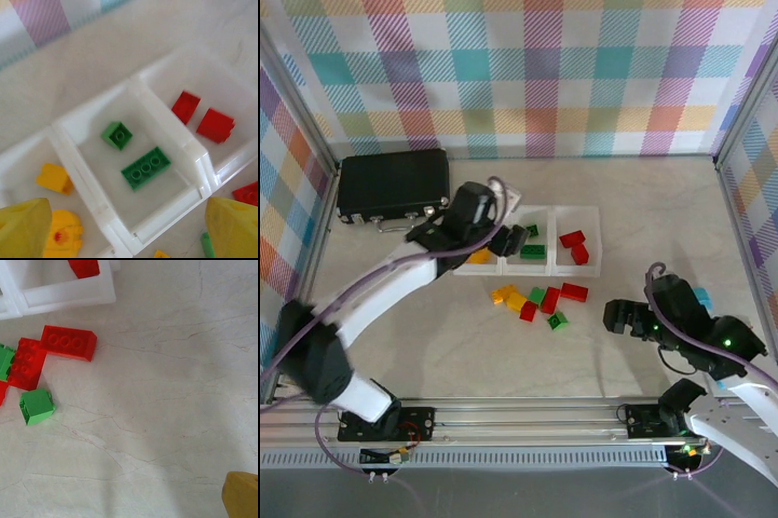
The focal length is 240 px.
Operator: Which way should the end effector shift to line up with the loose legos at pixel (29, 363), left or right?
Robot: Left
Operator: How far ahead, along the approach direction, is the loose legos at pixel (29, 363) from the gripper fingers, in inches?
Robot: 8.2 inches
